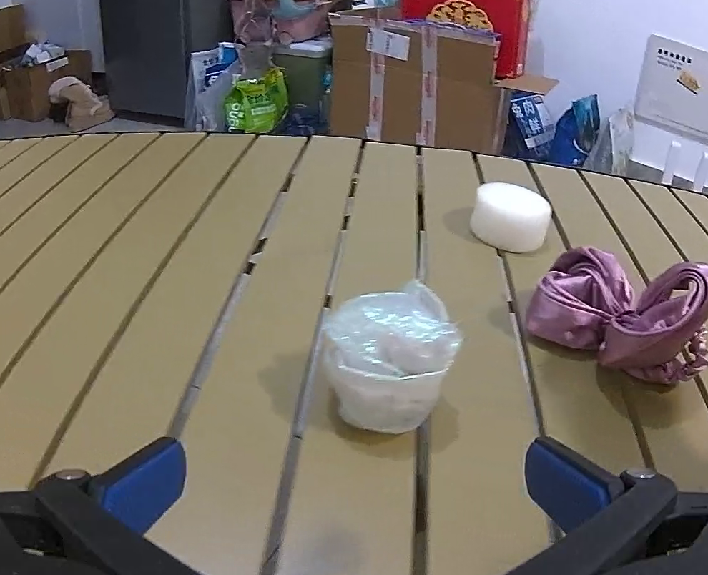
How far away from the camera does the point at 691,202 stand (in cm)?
51.1

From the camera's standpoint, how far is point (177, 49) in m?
1.85

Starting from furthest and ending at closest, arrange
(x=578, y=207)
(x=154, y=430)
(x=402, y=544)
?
1. (x=578, y=207)
2. (x=154, y=430)
3. (x=402, y=544)

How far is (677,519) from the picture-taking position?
78mm

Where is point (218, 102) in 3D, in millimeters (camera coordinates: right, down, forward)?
(-480, -659, 1783)

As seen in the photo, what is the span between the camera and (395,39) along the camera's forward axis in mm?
1397

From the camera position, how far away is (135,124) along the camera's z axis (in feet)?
6.88

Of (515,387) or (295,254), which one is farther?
(295,254)

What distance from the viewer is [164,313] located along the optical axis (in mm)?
313

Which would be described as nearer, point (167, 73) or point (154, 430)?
point (154, 430)

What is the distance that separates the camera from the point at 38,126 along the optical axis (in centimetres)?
219.2

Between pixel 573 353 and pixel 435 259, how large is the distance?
0.12 m

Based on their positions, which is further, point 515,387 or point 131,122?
point 131,122

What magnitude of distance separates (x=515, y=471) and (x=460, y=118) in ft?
4.49

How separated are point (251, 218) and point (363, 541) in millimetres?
279

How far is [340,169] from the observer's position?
50.2cm

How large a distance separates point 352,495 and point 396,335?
2.80 inches

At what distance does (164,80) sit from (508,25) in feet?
4.39

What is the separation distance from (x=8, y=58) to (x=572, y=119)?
2923mm

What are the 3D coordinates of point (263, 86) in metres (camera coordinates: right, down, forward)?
(-0.318, -0.711, 1.778)

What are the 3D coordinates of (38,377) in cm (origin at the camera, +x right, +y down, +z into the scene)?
(-17.7, 4.9, 26.0)

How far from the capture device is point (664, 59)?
1.54 meters

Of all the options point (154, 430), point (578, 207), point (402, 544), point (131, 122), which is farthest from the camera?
point (131, 122)
